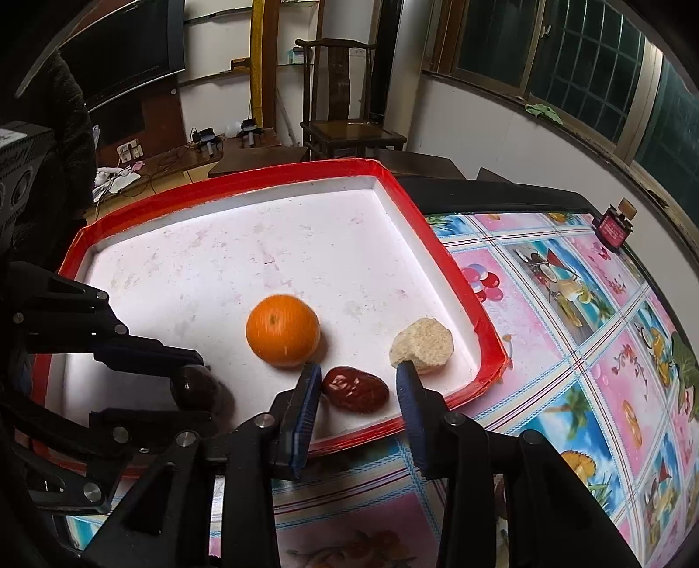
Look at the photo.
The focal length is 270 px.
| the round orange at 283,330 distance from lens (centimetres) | 11.7 |
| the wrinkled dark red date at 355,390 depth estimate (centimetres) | 11.7 |
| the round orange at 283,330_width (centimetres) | 3.7 |
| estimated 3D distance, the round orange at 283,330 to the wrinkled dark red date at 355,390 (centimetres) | 4.2 |
